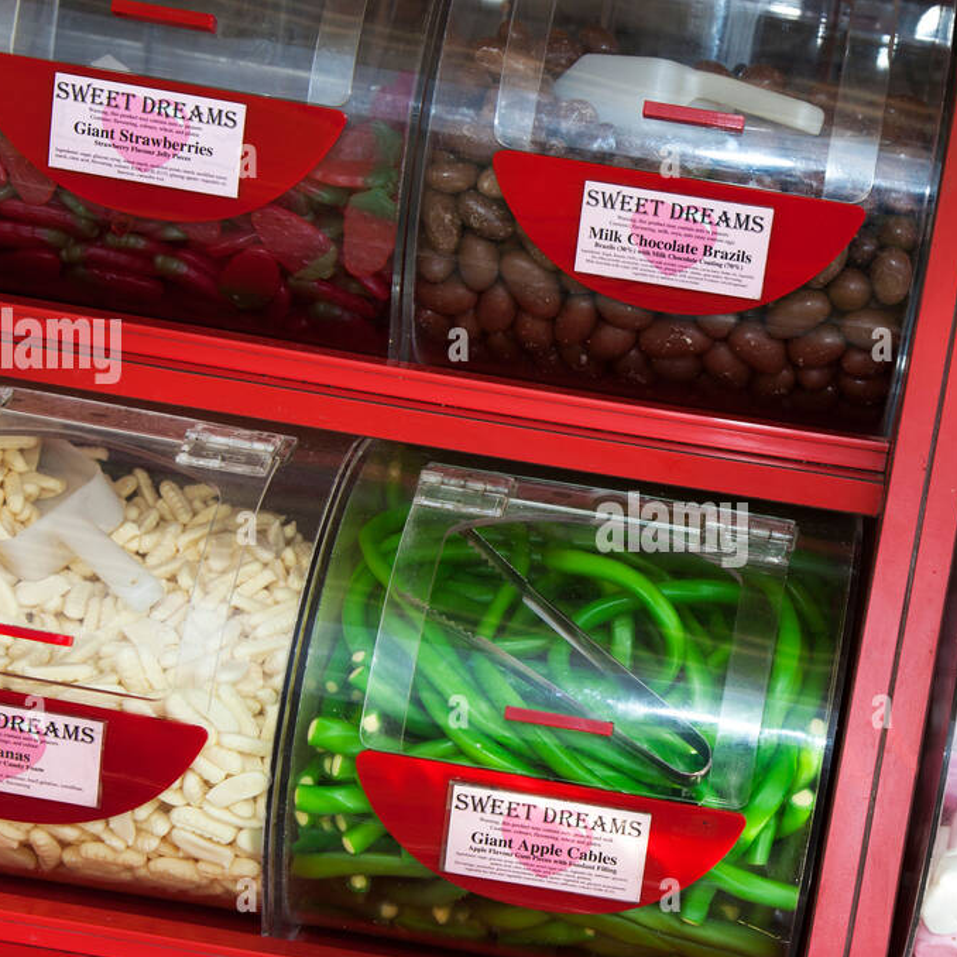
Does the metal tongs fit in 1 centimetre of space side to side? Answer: no
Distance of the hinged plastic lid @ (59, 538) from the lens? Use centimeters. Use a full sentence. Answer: The image puts the hinged plastic lid @ (59, 538) at a depth of 71.0 centimetres.
